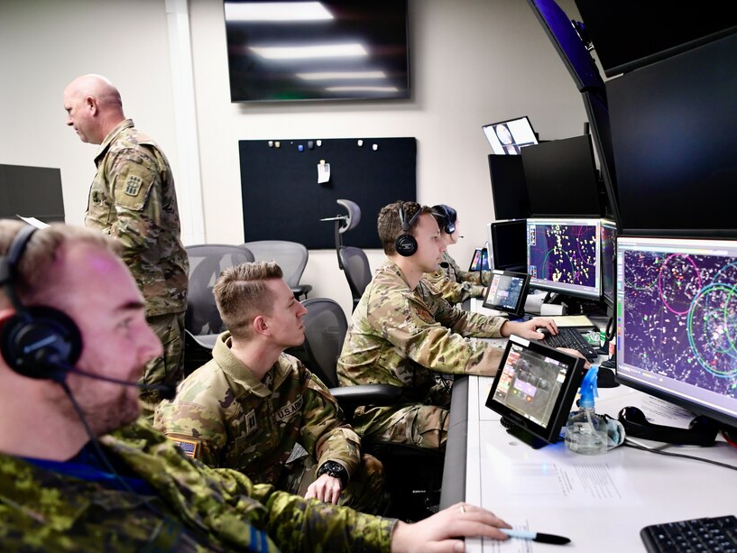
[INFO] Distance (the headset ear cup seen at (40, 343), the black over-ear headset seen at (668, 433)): 1.10 m
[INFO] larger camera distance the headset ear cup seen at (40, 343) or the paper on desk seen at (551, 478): The paper on desk
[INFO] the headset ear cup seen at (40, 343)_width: 0.08 m
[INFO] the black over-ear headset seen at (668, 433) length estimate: 0.19 m
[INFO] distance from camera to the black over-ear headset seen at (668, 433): 1.51 m
